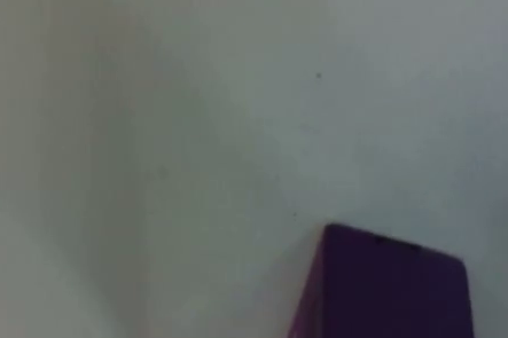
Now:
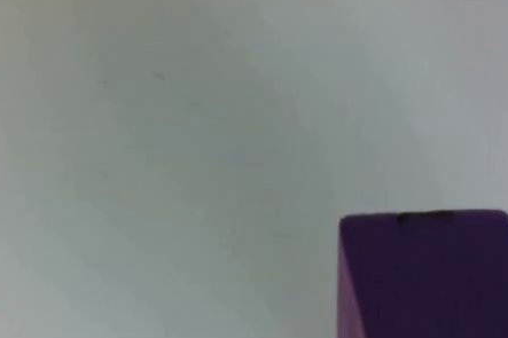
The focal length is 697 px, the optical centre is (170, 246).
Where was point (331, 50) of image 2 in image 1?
out of view
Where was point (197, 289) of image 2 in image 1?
[122, 283]
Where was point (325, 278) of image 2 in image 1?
[348, 186]
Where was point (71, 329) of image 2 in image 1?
out of view
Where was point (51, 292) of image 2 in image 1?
out of view
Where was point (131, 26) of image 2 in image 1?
out of view
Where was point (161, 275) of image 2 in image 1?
[45, 281]
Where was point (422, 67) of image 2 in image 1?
out of view
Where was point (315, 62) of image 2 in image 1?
out of view
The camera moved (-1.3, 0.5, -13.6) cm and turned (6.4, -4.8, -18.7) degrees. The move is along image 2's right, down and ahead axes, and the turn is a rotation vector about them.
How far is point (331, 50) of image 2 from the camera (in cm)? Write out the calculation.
In image 1: out of view, so can't triangulate
Estimated depth ≈ 26.7 cm
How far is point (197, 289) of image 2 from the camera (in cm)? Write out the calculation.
In image 1: (122, 283)
Lens distortion: small
Without the rotation = (122, 283) rotated by (-6.4, 4.8, 18.7) degrees = (157, 352)
Disparity in y = 352 - 289 = 63 px
Pixels from centre = 352 - 246 = 106 px
Depth = (focal length · move down - pixels from centre · move ahead) / disparity = (697 · 0.5 - 106 · (-13.6)) / 63 = (348.5 - (-1441.6)) / 63 = 1790.1 / 63 = 28.4 cm
